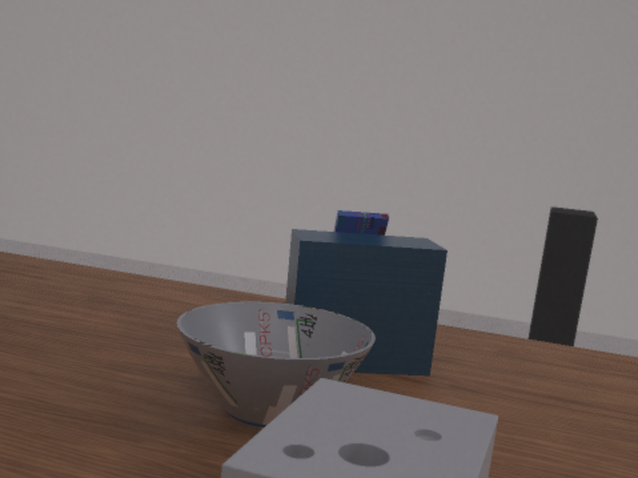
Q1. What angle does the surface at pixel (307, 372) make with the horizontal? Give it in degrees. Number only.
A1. 64

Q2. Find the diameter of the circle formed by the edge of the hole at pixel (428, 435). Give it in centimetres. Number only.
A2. 1.3

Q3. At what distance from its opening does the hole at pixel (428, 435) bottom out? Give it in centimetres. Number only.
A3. 0.3

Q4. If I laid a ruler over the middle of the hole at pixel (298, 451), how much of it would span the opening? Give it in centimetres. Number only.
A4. 1.4

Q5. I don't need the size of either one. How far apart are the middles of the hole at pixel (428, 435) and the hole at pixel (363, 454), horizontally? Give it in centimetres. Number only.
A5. 4.3

